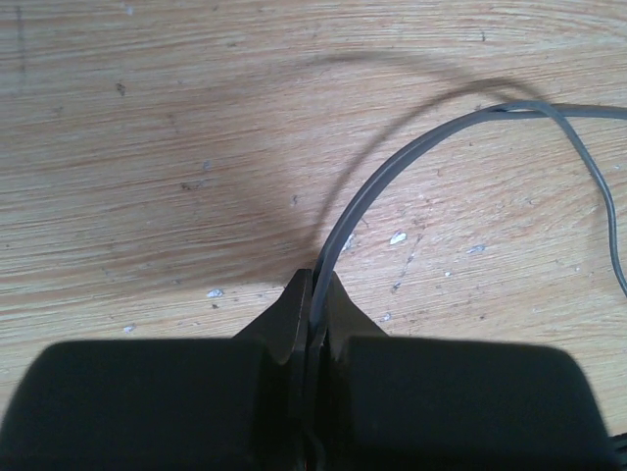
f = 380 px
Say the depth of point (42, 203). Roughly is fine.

approximately 0.12 m

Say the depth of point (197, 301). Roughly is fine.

approximately 0.15 m

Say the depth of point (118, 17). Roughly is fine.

approximately 0.10 m

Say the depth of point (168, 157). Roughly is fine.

approximately 0.12 m

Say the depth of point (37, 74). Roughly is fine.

approximately 0.10 m

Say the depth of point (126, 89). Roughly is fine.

approximately 0.11 m

